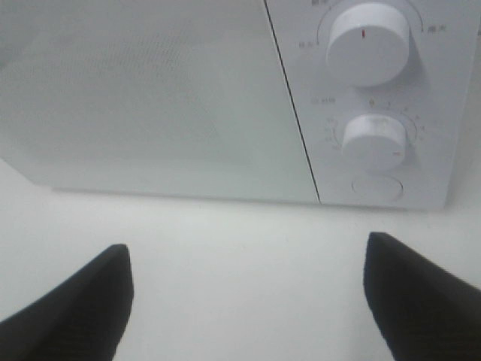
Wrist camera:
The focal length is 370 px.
Prompt: What's the horizontal offset of the round button at [376, 187] from the tool tip in this view?
Options: 105 mm to the left | 105 mm to the right
Response: 105 mm to the right

Prompt: how far in front of the tool tip is the round button at [376, 187], along the approach
Options: 75 mm | 108 mm | 156 mm | 225 mm
Response: 156 mm

